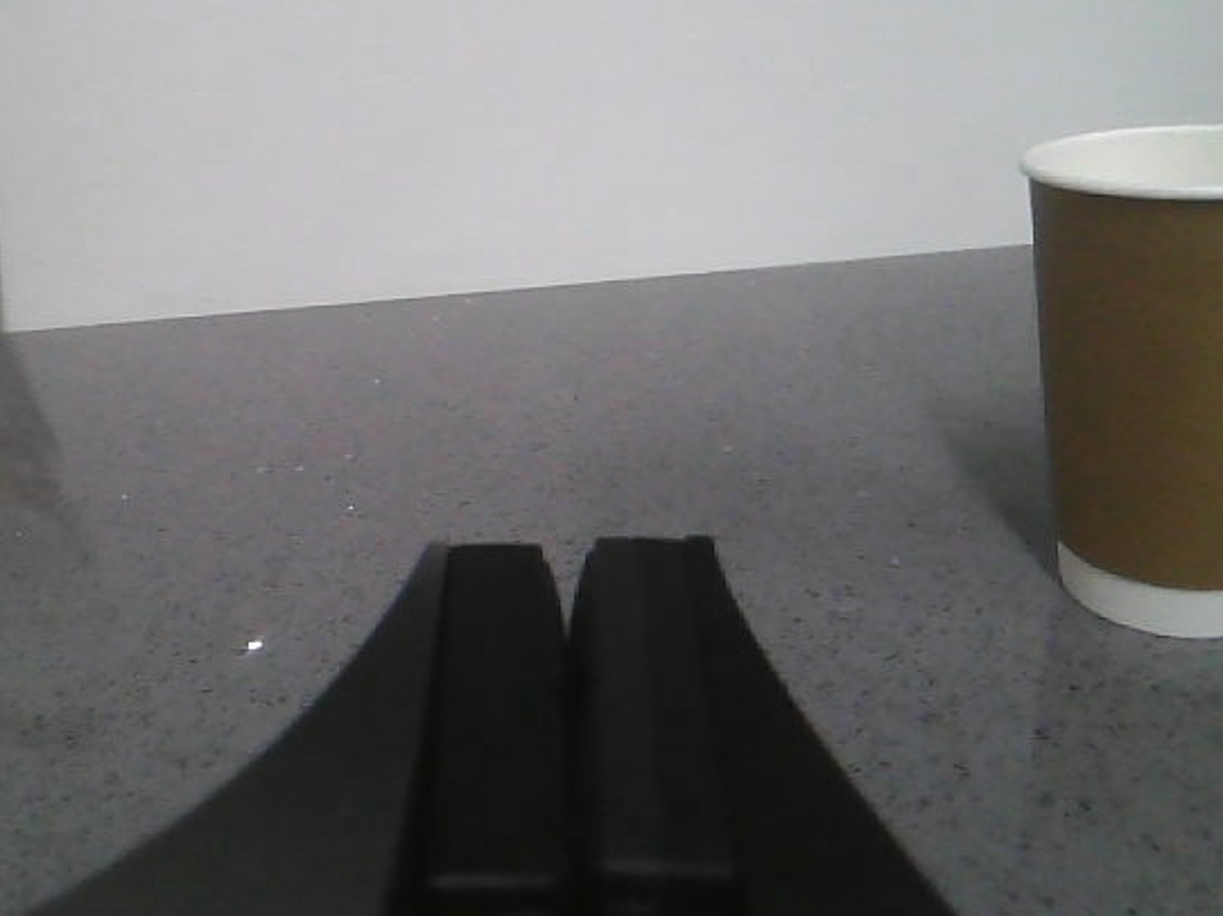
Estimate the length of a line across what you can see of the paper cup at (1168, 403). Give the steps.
Physical size ≈ 14.7 cm
Edges: (1168, 127), (1168, 636)
Size in pixels = 636 - 127 = 509 px
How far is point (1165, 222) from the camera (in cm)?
27.1
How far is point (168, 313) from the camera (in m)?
0.721
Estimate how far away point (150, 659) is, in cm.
35.3
